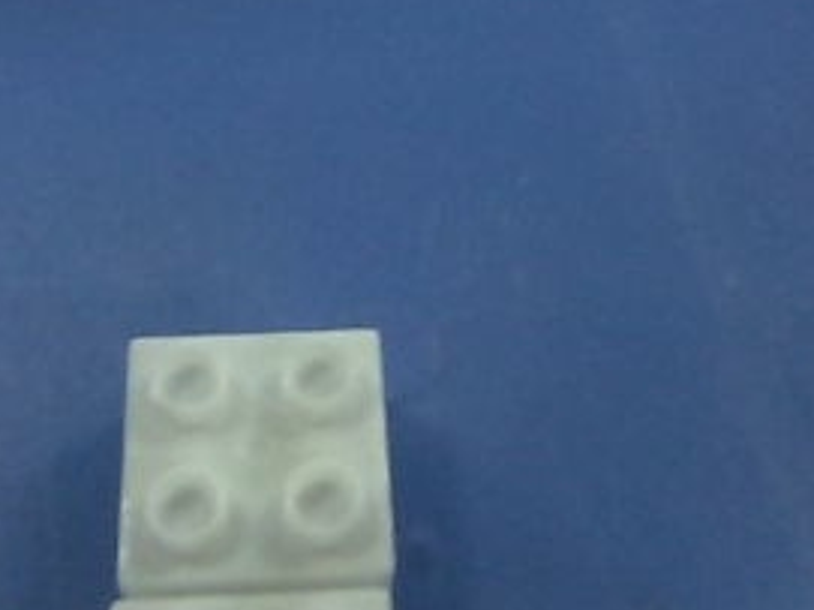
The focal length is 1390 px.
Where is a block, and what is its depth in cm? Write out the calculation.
Location: (256, 431)
Opposite edges: (123, 467), (384, 457)
Span in the image = √((384 - 123)² + (467 - 457)²) = 261 px
True span ≈ 3.2 cm
Distance = focal length · true span / span in the image = 1390 · 3.2 / 261 = 17.0 cm
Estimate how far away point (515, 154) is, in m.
0.222
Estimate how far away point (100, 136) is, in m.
0.220
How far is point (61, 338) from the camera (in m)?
0.200
